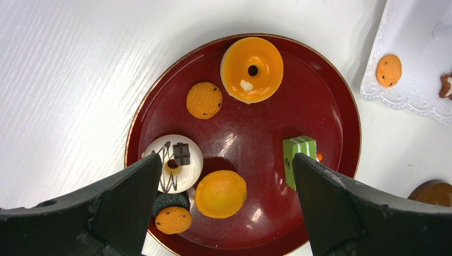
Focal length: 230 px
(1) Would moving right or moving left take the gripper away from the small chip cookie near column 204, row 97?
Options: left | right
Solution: right
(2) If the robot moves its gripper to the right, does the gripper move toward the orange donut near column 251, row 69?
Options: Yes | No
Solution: Yes
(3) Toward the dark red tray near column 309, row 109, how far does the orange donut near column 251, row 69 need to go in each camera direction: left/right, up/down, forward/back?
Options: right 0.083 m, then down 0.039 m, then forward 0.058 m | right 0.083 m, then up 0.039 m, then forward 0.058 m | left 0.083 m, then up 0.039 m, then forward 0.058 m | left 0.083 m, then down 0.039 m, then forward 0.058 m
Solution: right 0.083 m, then down 0.039 m, then forward 0.058 m
